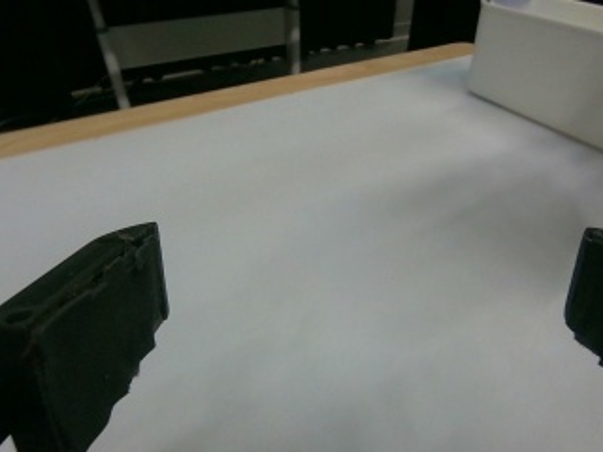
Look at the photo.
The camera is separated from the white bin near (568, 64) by 35cm.
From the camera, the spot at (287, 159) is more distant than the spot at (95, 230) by 7cm.
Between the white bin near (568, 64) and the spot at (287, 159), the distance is 26cm.
